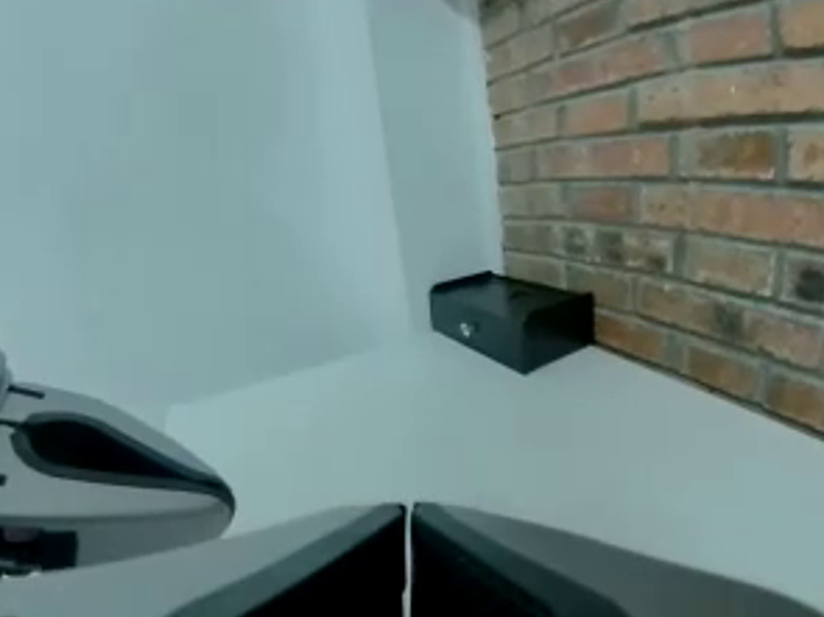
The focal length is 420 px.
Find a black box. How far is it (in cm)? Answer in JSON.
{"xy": [515, 319], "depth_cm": 54.5}
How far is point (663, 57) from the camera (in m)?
0.391
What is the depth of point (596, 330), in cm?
59.3
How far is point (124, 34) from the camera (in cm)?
55.2
